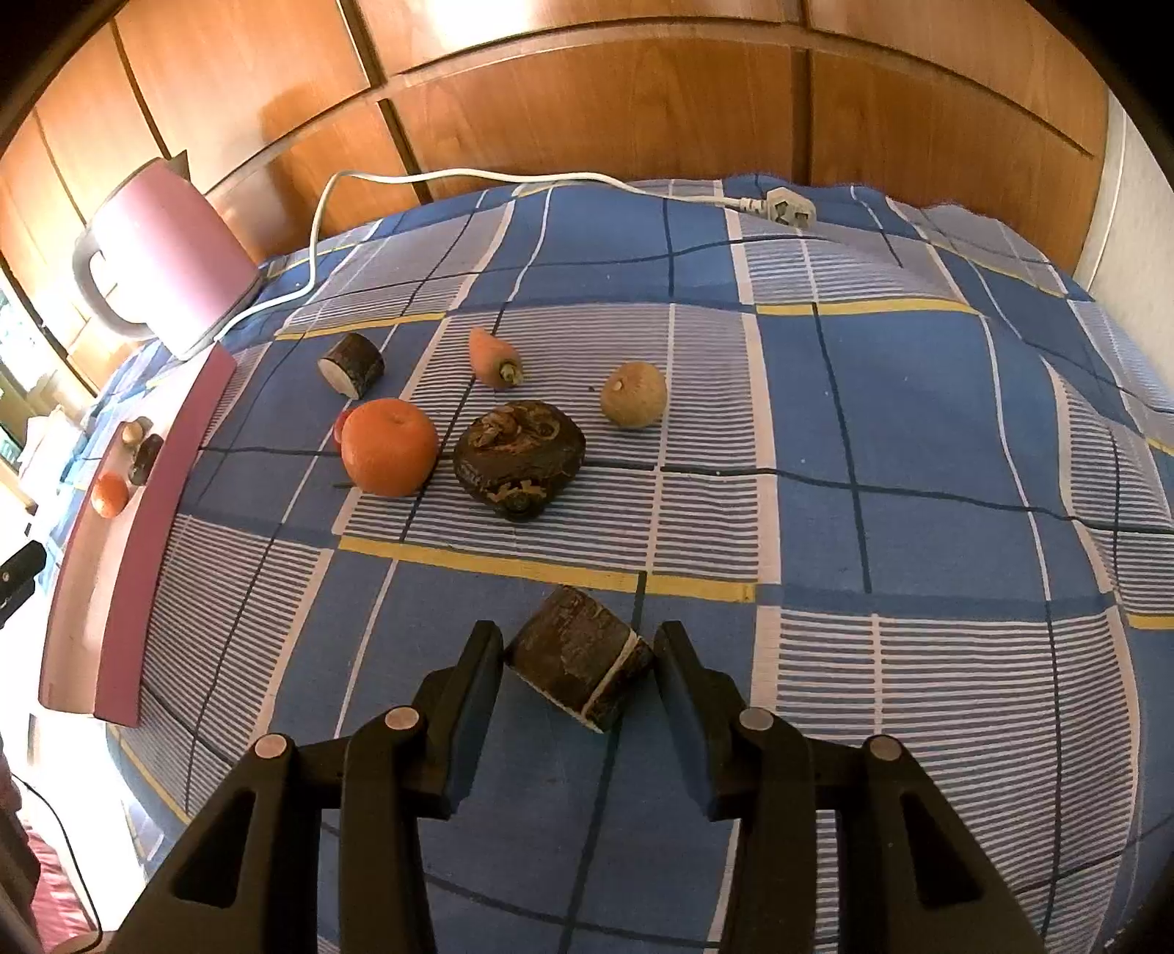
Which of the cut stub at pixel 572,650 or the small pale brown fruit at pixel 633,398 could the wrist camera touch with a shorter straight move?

The cut stub

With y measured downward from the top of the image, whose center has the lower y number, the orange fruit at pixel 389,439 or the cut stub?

The orange fruit

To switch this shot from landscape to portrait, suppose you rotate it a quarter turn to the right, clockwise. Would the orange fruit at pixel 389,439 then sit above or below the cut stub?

Above

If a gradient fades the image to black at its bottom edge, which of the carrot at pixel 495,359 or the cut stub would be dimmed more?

The cut stub

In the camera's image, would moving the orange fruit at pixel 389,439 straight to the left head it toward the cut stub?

No

